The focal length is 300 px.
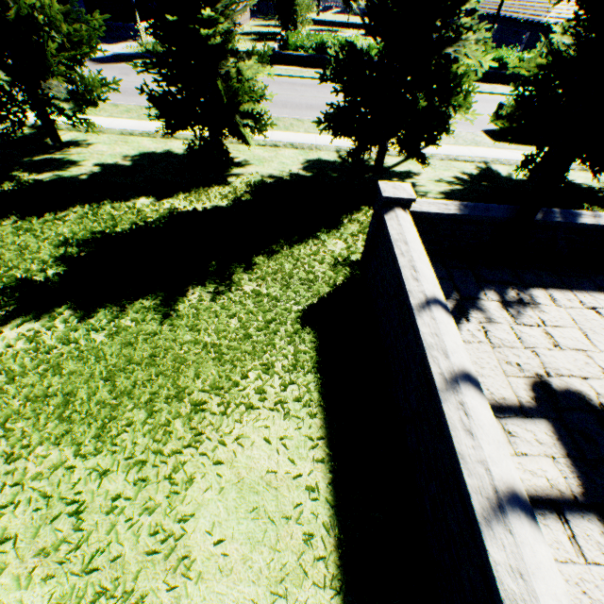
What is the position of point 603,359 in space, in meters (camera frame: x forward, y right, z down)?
(3.58, 3.57, 0.68)

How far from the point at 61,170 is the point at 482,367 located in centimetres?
1173

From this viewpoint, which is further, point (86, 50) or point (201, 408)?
point (86, 50)

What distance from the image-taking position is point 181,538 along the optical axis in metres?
2.45

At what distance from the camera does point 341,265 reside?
18.3ft

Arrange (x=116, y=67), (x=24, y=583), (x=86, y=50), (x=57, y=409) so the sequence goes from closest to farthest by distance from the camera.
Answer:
(x=24, y=583) < (x=57, y=409) < (x=86, y=50) < (x=116, y=67)

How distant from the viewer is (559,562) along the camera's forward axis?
7.36ft

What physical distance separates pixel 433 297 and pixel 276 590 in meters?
2.70

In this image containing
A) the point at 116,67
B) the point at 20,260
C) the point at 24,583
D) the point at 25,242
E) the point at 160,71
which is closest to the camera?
the point at 24,583

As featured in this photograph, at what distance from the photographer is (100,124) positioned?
1164 cm

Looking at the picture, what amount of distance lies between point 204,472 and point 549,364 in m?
3.91

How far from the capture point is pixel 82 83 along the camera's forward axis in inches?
354

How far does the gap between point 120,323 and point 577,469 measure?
5.31 metres

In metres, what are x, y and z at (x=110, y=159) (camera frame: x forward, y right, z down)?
(9.78, -6.19, -4.60)

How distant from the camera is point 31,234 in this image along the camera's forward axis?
19.0ft

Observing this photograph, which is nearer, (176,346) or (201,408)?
(201,408)

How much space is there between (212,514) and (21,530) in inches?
59.3

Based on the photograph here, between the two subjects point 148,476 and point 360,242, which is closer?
point 148,476

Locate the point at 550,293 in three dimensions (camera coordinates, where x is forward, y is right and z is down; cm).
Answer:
(432, 356, -11)

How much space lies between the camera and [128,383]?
11.3ft

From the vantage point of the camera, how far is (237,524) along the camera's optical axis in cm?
253

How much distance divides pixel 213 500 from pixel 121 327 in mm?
2591

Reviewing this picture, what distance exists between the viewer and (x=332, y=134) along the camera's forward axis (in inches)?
351
